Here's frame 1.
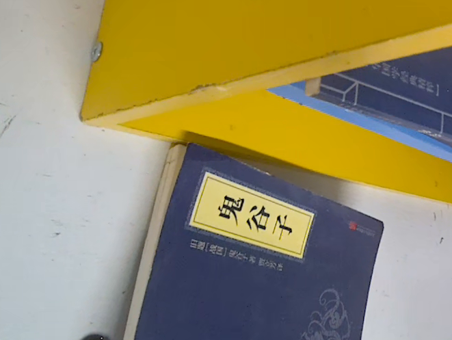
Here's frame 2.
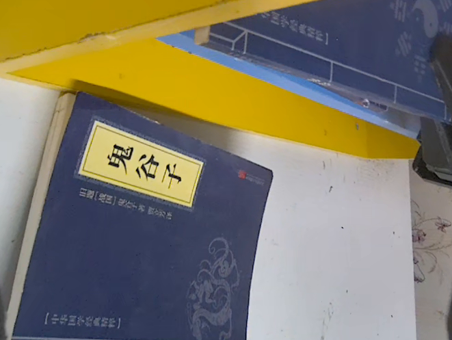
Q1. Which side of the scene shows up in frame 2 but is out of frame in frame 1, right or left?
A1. right

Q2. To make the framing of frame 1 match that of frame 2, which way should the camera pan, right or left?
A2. right

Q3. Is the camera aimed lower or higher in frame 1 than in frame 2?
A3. higher

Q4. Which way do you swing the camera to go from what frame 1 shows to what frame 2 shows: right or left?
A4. right

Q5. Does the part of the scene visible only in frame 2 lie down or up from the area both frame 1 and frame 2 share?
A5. down

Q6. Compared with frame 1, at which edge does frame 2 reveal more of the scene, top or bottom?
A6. bottom

